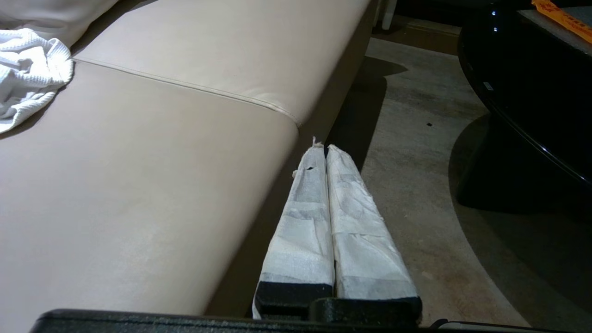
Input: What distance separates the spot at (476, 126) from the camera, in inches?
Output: Somewhere near 44.3 inches.
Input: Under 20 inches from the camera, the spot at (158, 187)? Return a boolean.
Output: true
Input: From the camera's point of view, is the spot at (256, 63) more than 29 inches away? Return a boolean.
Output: false
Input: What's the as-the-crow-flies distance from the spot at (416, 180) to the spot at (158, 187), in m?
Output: ~0.806 metres
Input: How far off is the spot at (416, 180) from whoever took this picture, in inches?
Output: 37.4 inches.
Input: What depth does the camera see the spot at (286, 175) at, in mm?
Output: Roughly 437 millimetres from the viewpoint.
